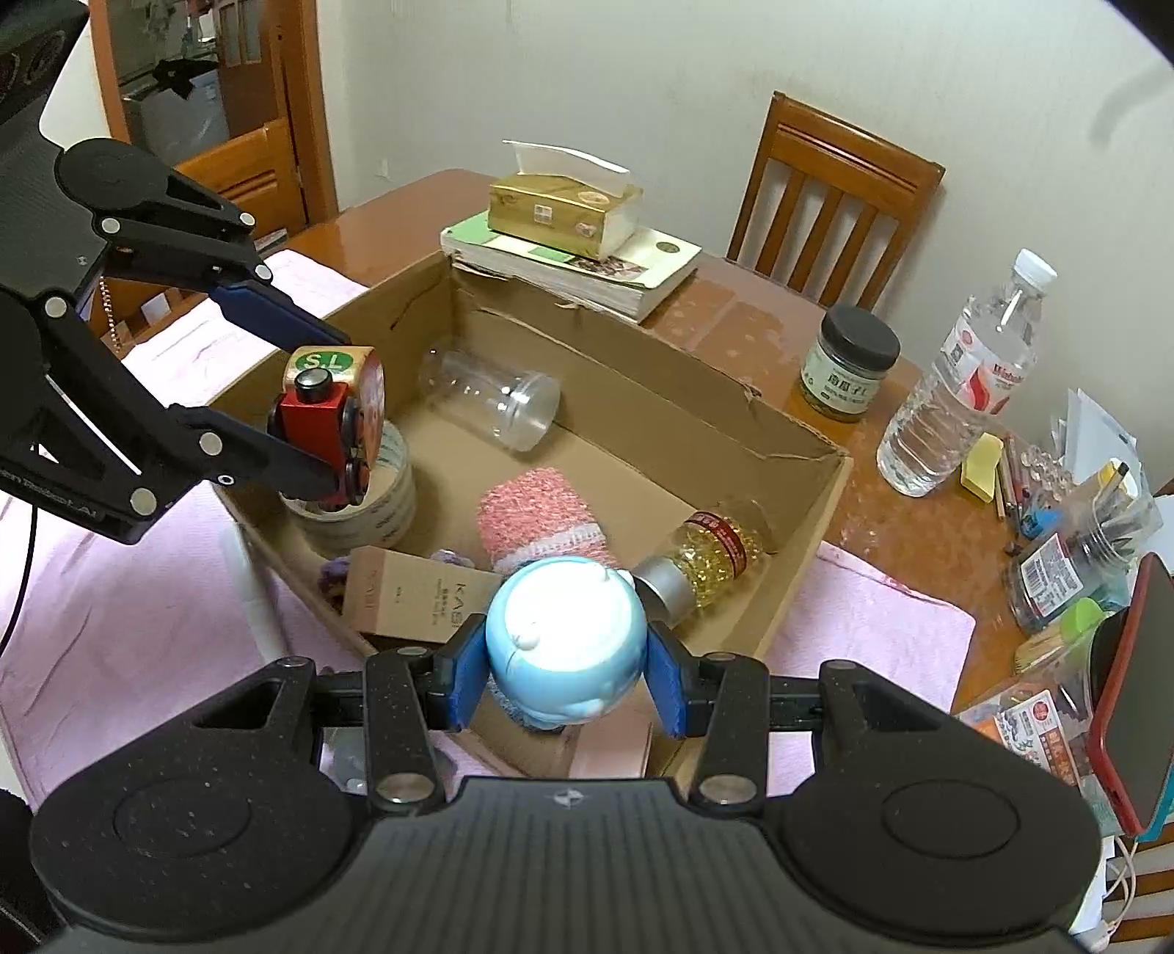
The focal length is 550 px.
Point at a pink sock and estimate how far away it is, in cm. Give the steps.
Position in the image: (536, 514)
Edge pixels: (477, 524), (593, 515)
Size in pixels = sqrt((593 - 477)^2 + (524 - 515)^2) = 116 px
True size ≈ 6.8 cm
Distance = focal length * true size / size in pixels = 550 * 6.8 / 116 = 32.2 cm
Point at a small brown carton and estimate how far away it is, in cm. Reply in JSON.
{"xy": [412, 588], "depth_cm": 25.4}
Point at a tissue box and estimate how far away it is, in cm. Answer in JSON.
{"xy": [566, 213], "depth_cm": 47.0}
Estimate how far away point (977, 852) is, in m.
0.034
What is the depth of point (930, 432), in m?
0.342
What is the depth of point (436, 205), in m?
0.610
